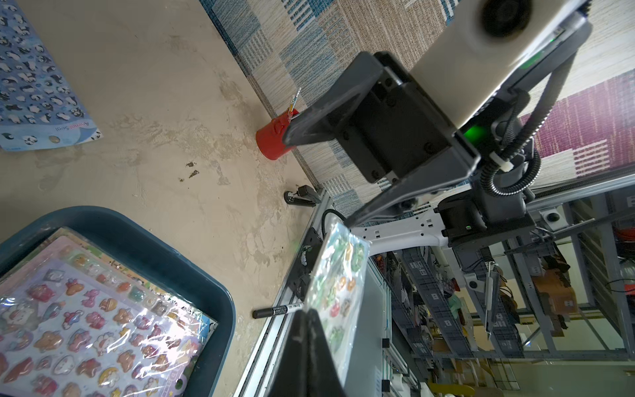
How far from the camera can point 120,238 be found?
26.3 cm

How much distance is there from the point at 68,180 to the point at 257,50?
1.900ft

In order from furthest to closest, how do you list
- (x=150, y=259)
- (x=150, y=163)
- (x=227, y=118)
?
(x=227, y=118) → (x=150, y=163) → (x=150, y=259)

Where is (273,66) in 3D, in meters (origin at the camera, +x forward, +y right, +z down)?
(0.685, -0.105, -0.363)

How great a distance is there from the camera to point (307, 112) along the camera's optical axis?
0.15 meters

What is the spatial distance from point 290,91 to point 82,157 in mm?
545

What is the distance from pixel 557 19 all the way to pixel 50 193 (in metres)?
0.44

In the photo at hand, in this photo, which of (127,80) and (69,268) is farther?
(127,80)

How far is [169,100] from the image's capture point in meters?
0.42

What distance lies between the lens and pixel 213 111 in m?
0.50

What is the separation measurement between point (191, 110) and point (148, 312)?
0.35 metres

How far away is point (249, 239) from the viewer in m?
0.47

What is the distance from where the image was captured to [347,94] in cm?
15.3

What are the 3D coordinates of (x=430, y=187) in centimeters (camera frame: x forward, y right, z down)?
(14.0, 7.8, -0.3)

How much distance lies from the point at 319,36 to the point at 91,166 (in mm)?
586

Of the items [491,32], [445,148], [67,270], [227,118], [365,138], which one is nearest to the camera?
[491,32]

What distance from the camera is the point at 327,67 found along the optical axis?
0.65 meters

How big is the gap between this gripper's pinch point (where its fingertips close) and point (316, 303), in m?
0.01

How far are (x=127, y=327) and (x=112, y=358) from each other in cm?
2.7

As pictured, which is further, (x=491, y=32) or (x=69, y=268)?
(x=69, y=268)

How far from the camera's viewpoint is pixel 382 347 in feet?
2.49

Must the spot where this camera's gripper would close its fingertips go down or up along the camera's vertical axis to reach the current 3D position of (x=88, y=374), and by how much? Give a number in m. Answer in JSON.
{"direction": "down", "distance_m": 0.115}

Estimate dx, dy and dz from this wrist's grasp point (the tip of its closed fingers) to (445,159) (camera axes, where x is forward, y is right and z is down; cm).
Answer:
(4.7, 8.9, -7.1)

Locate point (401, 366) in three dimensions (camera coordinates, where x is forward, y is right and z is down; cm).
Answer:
(78.1, 33.3, 57.4)

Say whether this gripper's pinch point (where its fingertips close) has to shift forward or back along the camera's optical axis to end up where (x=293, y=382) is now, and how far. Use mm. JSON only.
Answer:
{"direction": "back", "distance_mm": 35}

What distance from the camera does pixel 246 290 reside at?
0.42 meters

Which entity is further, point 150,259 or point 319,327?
point 150,259
